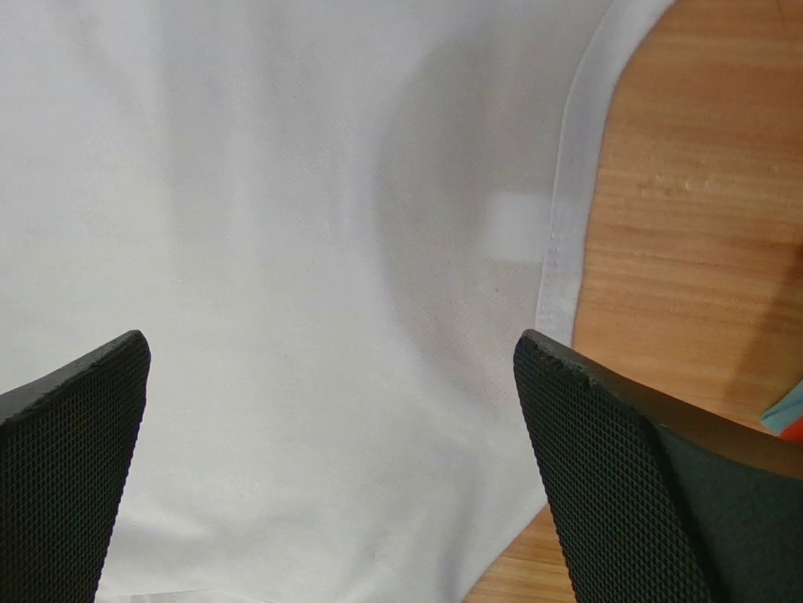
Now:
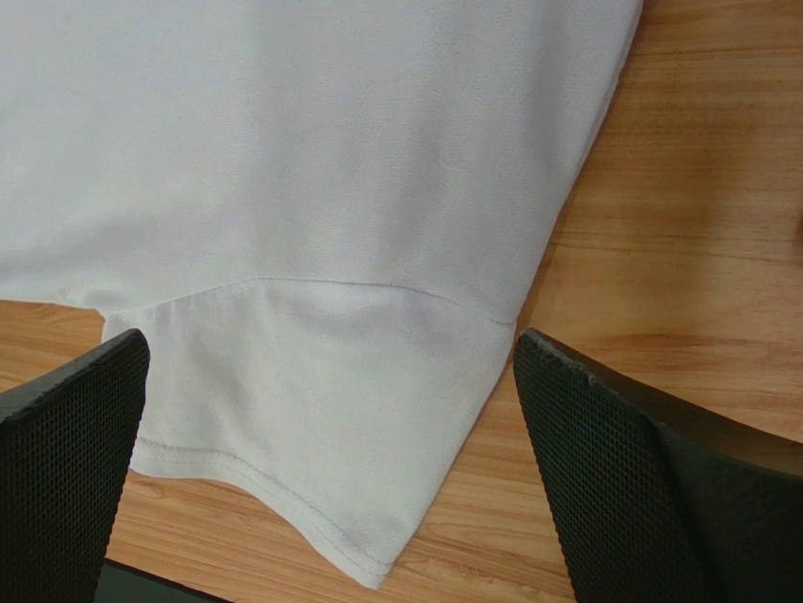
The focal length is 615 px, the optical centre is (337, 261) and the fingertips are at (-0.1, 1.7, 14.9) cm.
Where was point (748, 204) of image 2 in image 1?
[691, 371]
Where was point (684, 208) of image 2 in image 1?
[646, 369]
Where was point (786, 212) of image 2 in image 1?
[719, 380]
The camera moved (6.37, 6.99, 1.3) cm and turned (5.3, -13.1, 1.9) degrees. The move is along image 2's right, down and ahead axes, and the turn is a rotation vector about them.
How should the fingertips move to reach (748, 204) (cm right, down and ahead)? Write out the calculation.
In image 1: (691, 371)
Lens distortion: small
With the camera's turn undone = (691, 371) rotated by (-5.3, 13.1, -1.9) degrees = (929, 441)
Disparity in y = 441 - 204 = 237 px
Pixels from centre = 441 - 261 = 180 px
Depth = (focal length · move down - pixels from centre · move ahead) / disparity = (615 · 6.99 - 180 · 1.3) / 237 = (4298.85 - 234) / 237 = 4064.85 / 237 = 17.2 cm
Right of the camera = (x - centre x) · depth / focal length = (748 - 337) · 17.2 / 615 = 11.5 cm
Down from the camera = (y - centre y) · depth / focal length = (204 - 261) · 17.2 / 615 = -1.6 cm
Offset = (right, down, depth) - fingertips = (11.5, -1.6, 17.2) - (-0.1, 1.7, 14.9) = (11.6, -3.3, 2.3) cm
Would closing now pinch that exact spot? no
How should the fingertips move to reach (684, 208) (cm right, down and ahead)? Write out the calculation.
In image 1: (646, 369)
Lens distortion: small
With the camera's turn undone = (646, 369) rotated by (-5.3, 13.1, -1.9) degrees = (865, 437)
Disparity in y = 437 - 208 = 229 px
Pixels from centre = 437 - 261 = 176 px
Depth = (focal length · move down - pixels from centre · move ahead) / disparity = (615 · 6.99 - 176 · 1.3) / 229 = (4298.85 - 228.8) / 229 = 4070.05 / 229 = 17.8 cm
Right of the camera ≈ 10.2 cm
Down from the camera ≈ -1.5 cm
Offset = (right, down, depth) - fingertips = (10.2, -1.5, 17.8) - (-0.1, 1.7, 14.9) = (10.3, -3.2, 2.9) cm
Would closing now pinch that exact spot? no
